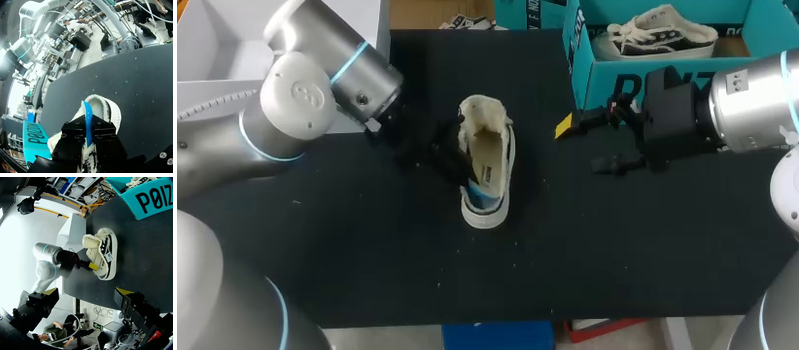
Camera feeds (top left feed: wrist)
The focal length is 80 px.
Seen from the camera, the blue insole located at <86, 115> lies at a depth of 0.10 m.
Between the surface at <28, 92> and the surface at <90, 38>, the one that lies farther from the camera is the surface at <28, 92>.
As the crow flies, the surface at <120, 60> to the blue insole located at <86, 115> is 0.17 m.
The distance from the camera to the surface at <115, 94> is 0.16 m.
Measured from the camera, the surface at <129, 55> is 0.17 m away.
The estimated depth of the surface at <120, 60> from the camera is 0.19 m.
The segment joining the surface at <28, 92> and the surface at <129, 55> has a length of 4.90 m.
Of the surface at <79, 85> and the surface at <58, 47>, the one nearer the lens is the surface at <79, 85>.
